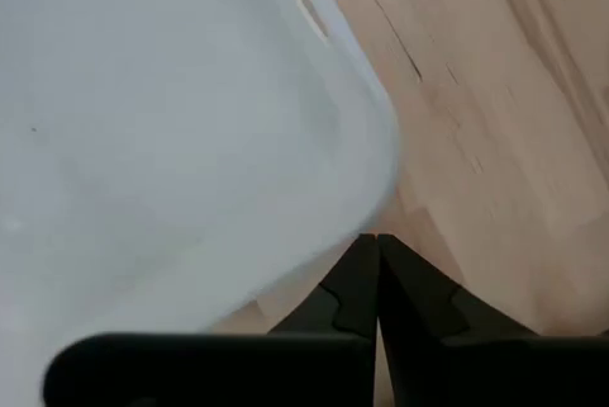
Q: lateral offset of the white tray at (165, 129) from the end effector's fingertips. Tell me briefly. It comes to 8.0 cm to the left.
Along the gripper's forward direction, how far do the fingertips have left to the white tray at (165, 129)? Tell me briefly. The white tray at (165, 129): 6.7 cm.
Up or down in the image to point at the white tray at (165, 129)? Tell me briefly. Up, toward the white tray at (165, 129).
